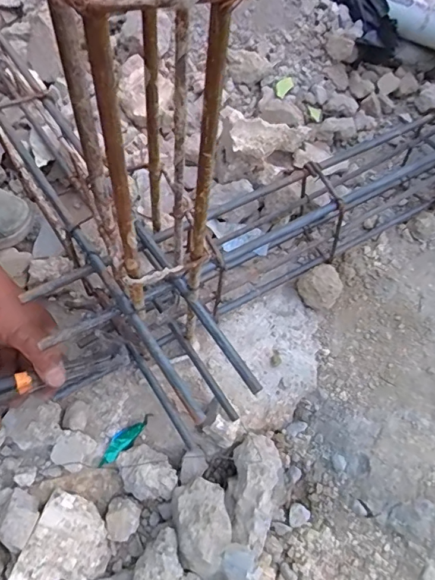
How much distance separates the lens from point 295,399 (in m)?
0.509

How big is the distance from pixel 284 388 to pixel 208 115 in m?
0.359

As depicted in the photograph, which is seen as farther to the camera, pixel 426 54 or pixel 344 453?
pixel 426 54

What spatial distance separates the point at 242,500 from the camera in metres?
0.412

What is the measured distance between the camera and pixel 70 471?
0.450 meters

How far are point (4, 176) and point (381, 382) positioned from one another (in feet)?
1.875

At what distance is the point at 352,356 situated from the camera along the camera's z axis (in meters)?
0.535

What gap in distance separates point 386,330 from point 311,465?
0.191 meters

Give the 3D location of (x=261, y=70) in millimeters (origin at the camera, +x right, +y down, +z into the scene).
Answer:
(68, -337, 671)

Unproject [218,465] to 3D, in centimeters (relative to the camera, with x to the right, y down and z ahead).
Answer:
(0.2, 19.1, 47.8)

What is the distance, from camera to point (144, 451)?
1.497ft

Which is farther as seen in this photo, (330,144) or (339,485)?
(330,144)

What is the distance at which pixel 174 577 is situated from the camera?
38.5cm

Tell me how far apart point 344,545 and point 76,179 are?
1.758ft

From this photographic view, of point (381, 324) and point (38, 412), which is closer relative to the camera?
point (38, 412)

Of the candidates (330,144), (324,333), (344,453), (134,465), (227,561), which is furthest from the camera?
(330,144)

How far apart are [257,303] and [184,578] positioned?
30.3cm

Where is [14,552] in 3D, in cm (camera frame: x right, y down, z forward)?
(-19.5, 25.2, 42.0)

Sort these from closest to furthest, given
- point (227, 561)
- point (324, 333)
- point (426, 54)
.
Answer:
point (227, 561) < point (324, 333) < point (426, 54)

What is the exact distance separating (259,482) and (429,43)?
75.1 cm

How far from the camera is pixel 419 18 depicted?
2.334ft

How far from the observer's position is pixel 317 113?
0.690 meters

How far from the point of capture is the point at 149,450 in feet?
1.506
